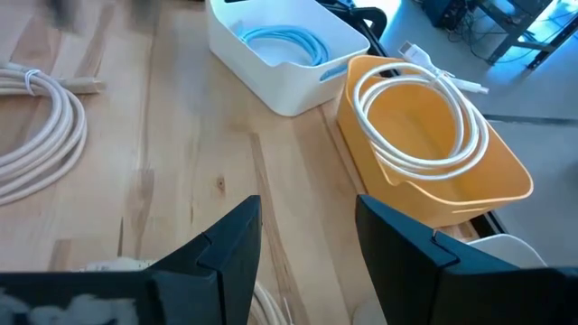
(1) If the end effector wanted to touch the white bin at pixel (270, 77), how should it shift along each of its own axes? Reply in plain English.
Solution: 3.1 centimeters left, 3.0 centimeters up and 25.0 centimeters forward in the gripper frame.
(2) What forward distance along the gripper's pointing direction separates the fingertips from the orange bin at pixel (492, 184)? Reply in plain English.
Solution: Close to 16.6 centimeters.
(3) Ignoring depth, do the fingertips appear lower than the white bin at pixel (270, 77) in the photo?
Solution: Yes.
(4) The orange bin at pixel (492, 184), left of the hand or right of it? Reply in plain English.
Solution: Looks like right.
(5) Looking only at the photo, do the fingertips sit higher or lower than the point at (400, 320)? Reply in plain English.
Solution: The fingertips are higher in the photo.
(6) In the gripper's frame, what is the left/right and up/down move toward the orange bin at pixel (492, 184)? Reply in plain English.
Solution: The sideways and vertical offset from the gripper's axis to the orange bin at pixel (492, 184) is 19.1 centimeters right and 6.5 centimeters down.
